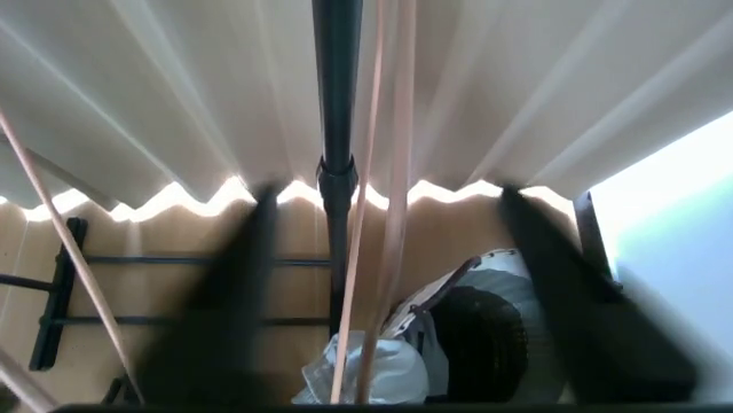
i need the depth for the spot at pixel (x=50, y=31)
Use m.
About 0.474 metres.
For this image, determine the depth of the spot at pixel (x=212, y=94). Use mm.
Somewhere near 650 millimetres.
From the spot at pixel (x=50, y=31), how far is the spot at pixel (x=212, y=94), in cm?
Just about 22.5 centimetres.
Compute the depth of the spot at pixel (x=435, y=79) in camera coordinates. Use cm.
Estimated at 68.6 centimetres.
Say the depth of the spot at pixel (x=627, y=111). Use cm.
That's 73.1 centimetres.
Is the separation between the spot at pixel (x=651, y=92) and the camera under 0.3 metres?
No
